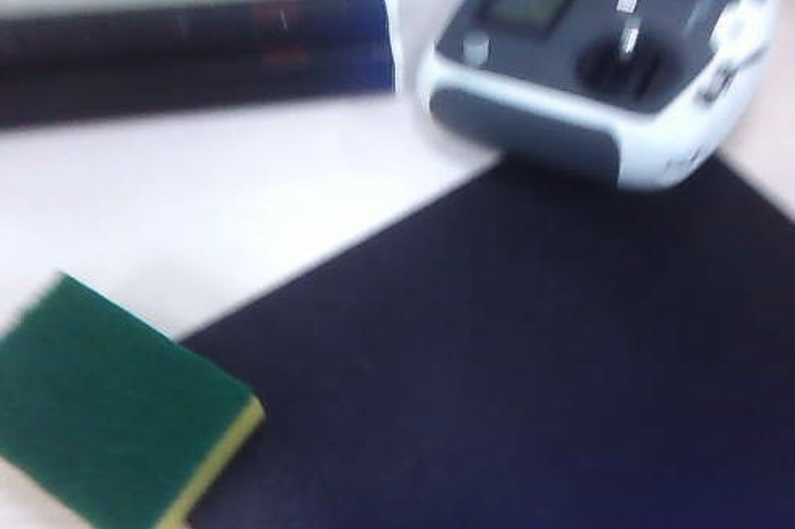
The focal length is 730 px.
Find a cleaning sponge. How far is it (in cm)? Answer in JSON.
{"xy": [123, 423], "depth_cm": 27.7}
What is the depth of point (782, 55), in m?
0.440
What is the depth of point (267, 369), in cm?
31.9
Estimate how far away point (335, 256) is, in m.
0.350
